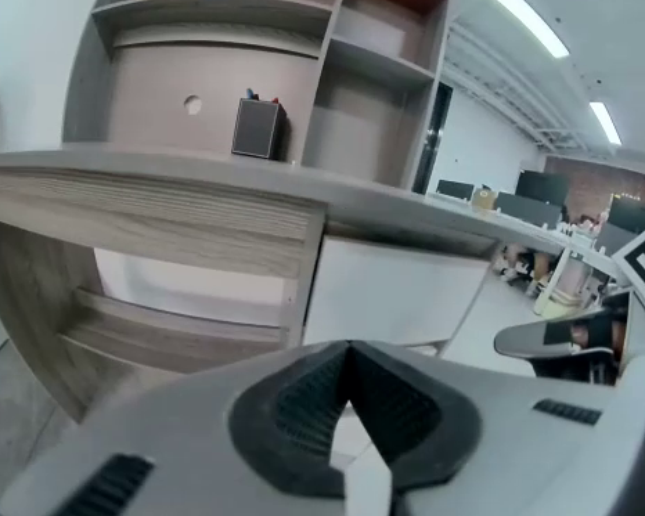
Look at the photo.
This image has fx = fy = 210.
0.29 metres: is the spot at (377, 162) farther than that from the camera?
Yes
0.7 metres: is the black box farther than that from the camera?
No
